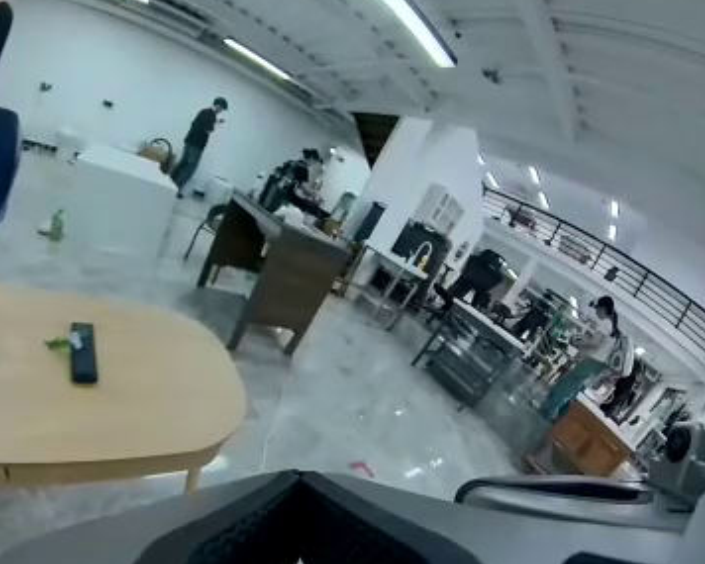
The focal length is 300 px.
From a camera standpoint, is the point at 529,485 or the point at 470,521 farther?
the point at 529,485

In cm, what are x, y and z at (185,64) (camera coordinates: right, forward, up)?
(-259.4, 402.9, 378.7)

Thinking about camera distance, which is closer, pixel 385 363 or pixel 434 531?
pixel 434 531

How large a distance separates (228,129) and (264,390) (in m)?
5.16

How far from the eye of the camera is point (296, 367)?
68.41 inches

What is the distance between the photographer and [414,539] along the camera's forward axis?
0.188ft

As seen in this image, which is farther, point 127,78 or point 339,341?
point 127,78

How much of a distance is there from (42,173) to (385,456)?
4671 mm

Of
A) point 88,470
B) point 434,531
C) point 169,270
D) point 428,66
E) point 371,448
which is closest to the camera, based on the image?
point 434,531

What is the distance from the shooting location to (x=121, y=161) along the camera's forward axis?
75.87 inches

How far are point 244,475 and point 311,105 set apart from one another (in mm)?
6182

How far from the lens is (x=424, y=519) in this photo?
0.07 metres

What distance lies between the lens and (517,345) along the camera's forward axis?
2421 mm

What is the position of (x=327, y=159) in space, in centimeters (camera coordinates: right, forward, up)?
(-42.2, 561.7, 236.3)

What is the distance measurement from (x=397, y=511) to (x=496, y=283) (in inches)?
147.10

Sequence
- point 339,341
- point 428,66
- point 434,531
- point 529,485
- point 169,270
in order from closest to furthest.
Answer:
point 434,531 → point 529,485 → point 169,270 → point 339,341 → point 428,66

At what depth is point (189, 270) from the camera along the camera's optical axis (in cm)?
220.3

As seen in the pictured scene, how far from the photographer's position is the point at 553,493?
9.9 cm

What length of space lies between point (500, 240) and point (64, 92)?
24.874 feet

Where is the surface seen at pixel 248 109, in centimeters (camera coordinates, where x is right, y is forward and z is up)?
(-176.7, 494.1, 320.6)

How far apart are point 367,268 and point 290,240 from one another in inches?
94.54

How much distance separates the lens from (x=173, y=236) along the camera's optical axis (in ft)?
8.85

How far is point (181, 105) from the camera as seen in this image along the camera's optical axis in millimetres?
4300
